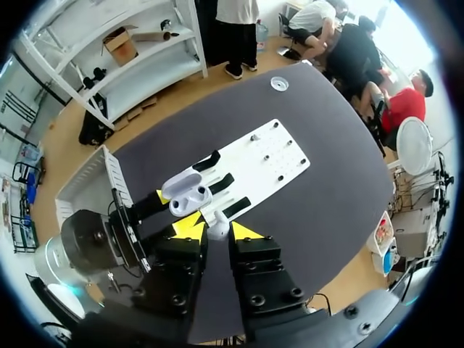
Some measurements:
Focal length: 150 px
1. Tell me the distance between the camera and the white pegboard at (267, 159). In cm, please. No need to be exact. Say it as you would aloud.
Thirty-six centimetres.
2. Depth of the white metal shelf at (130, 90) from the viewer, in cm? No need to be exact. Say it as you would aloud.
One hundred twenty-five centimetres.
